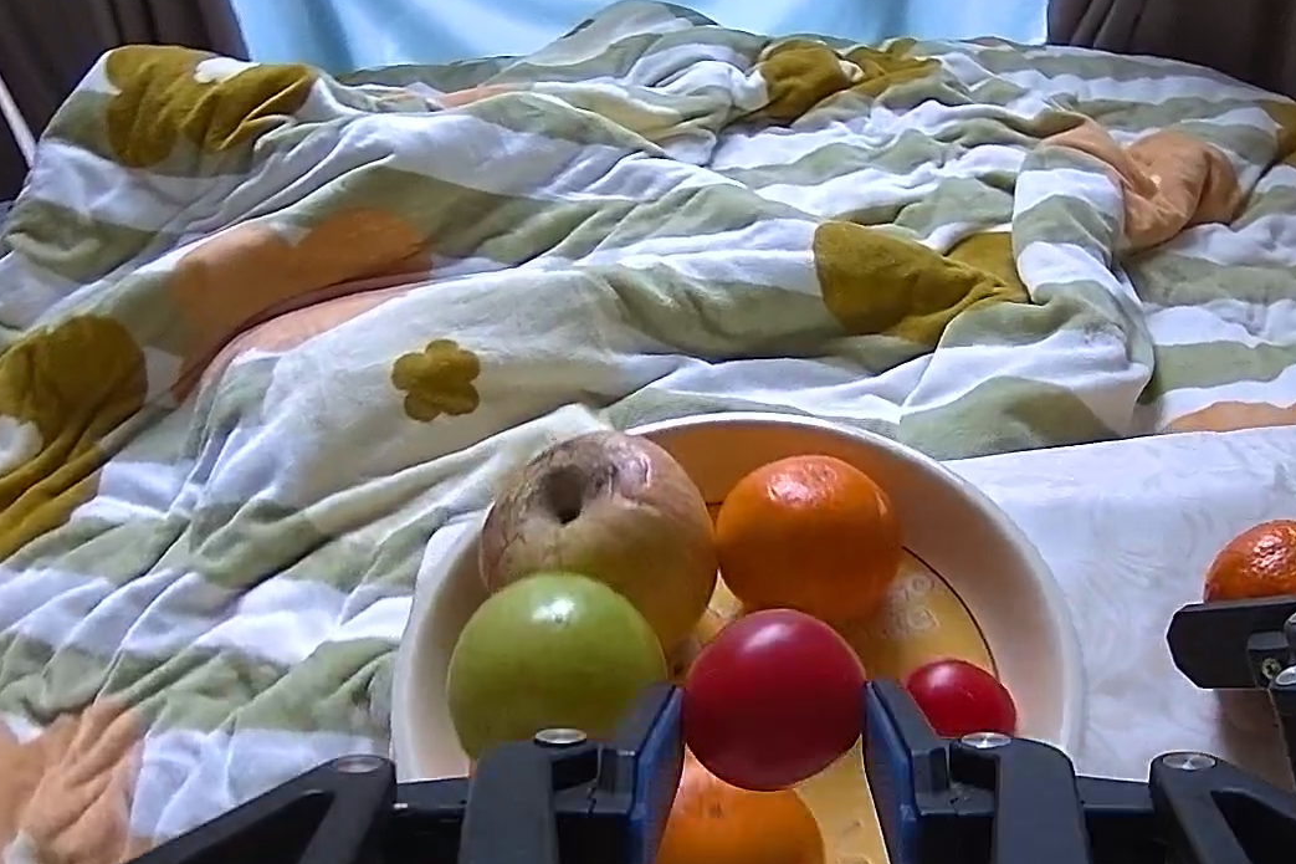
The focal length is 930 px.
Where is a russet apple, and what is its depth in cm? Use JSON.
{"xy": [605, 507], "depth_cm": 24.6}
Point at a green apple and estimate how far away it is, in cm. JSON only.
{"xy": [551, 648], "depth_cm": 19.7}
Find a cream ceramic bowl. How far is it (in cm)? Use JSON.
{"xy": [964, 542], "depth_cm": 29.2}
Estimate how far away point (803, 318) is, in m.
0.685
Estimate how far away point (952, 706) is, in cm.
24.4
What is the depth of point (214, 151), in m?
0.738
